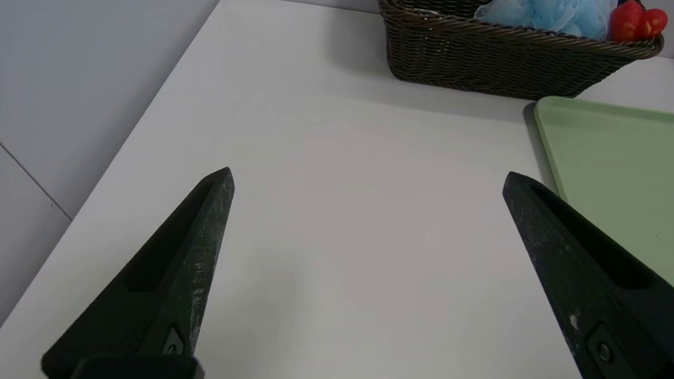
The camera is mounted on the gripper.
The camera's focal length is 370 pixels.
* **viewer distance to the surface at column 584, row 341:** 8.3 cm
* **sensor-to-surface at column 382, row 48 distance:** 49.3 cm
* **depth of the surface at column 373, row 150:** 37.2 cm
